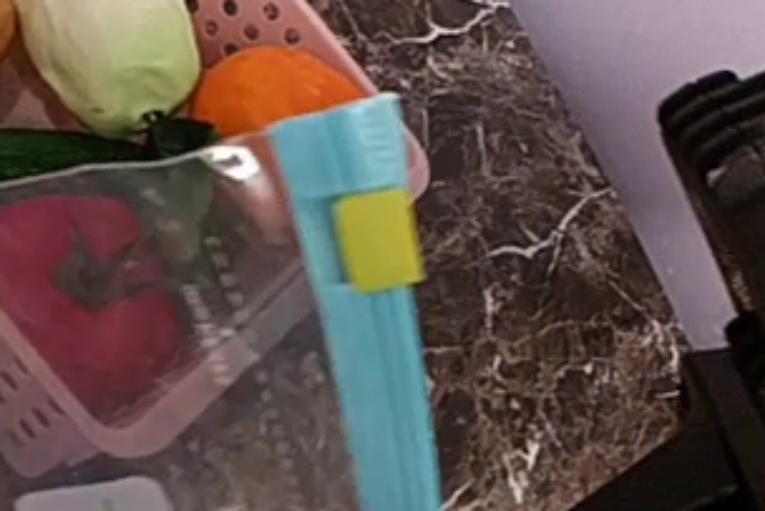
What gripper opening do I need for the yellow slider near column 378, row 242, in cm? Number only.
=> 1.1
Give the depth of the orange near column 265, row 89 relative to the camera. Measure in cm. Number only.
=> 31.1
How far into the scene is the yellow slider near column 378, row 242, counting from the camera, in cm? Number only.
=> 11.6
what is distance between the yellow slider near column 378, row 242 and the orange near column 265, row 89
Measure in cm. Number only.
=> 21.7
